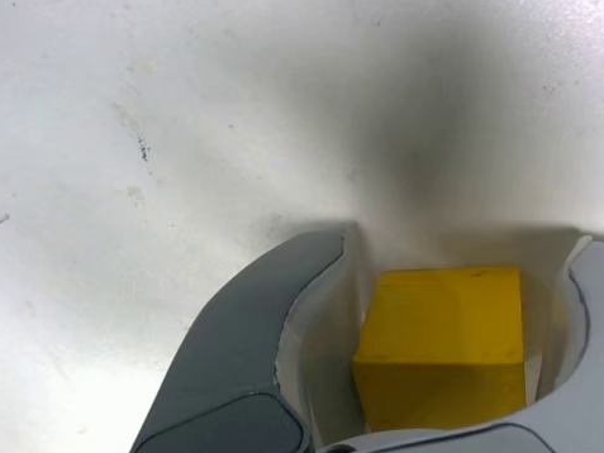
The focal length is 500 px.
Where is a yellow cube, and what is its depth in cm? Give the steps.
Position in the image: (447, 333)
Edge pixels: (356, 351), (525, 345)
Apparent span = sqrt((525 - 356)^2 + (351 - 345)^2) = 169 px
Actual span: about 4.0 cm
Distance from the camera = focal length * actual span / apparent span = 500 * 4.0 / 169 = 11.8 cm
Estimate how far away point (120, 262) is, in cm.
17.5
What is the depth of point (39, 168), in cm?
15.9
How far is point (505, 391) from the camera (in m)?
0.115
